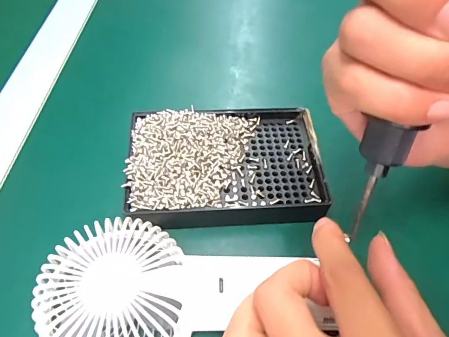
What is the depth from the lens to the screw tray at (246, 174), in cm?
26.2
